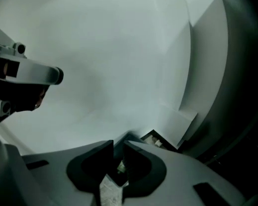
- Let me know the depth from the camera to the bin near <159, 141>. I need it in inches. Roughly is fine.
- 25 in
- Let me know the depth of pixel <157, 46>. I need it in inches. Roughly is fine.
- 13 in
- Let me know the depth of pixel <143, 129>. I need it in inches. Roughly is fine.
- 23 in
